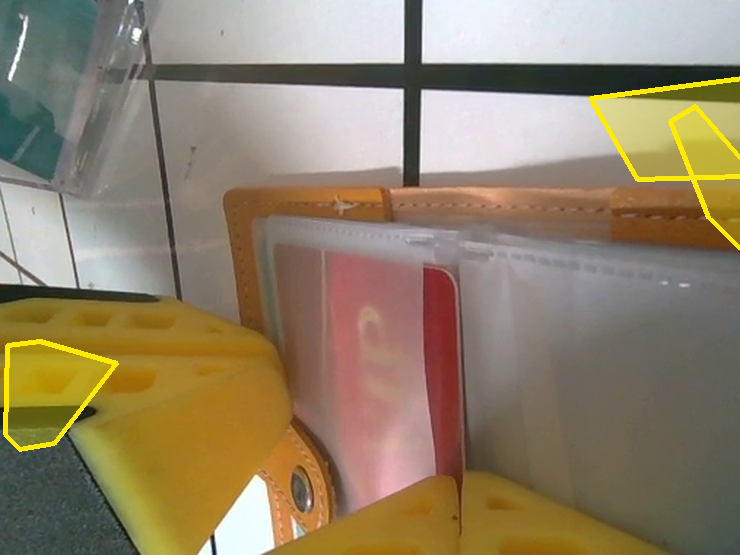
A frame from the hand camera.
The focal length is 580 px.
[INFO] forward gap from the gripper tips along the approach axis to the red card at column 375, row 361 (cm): 1.9
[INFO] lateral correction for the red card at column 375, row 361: left
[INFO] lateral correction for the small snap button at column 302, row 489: left
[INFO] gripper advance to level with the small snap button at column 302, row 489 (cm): 2.9
